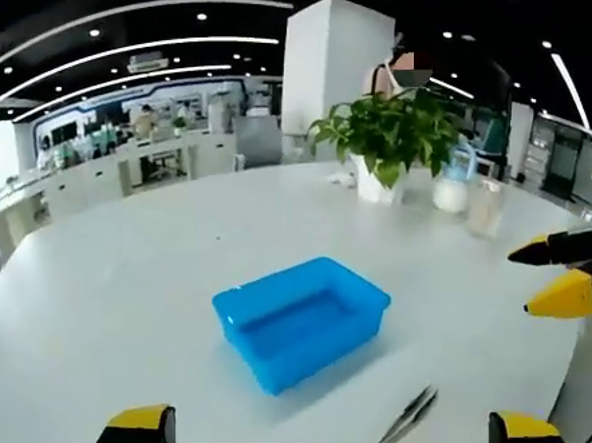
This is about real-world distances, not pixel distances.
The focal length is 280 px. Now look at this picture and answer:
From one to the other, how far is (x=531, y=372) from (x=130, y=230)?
2.729 ft

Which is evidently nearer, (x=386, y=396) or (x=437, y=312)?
(x=386, y=396)

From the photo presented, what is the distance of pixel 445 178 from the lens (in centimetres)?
72.4

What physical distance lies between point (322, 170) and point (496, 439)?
111.3 centimetres

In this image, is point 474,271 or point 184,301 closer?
point 184,301

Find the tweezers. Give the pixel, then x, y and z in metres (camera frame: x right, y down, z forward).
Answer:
[398,427], at (0.090, 0.186, 0.195)

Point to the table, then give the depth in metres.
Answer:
(91, 316), 0.343 metres

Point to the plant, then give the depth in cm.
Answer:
(393, 135), 60.1 cm

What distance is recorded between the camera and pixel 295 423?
0.686ft

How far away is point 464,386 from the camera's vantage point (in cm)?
22.7

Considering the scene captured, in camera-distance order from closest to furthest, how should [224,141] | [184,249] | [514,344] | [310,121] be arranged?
[514,344] → [184,249] → [224,141] → [310,121]

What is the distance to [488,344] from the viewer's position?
0.909 feet

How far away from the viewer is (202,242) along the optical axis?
549mm

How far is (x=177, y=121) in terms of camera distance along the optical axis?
164.22 inches

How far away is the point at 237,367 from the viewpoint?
27.3 cm

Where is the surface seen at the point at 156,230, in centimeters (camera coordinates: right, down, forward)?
(-33.2, 0.9, 61.5)

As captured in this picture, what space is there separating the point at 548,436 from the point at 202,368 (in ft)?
1.014

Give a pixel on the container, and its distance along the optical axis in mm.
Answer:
(302, 316), 344 mm

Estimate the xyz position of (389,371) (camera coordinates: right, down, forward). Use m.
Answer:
(0.098, 0.159, 0.260)

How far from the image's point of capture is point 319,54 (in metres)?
2.696

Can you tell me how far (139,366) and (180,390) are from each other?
69 millimetres
